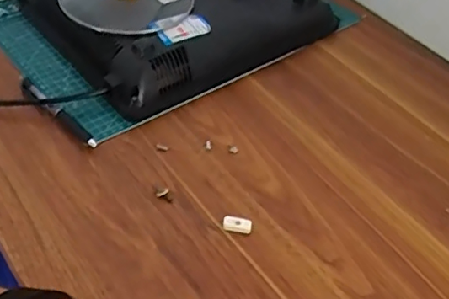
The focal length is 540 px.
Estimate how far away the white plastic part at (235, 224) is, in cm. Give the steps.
Edges: (222, 222), (252, 227)
Physical span ≈ 2.9 cm
Span in pixels = √((252 − 222)² + (227 − 222)²) = 30 px
Depth = focal length × physical span / span in pixels = 540 × 2.9 / 30 = 52.2 cm
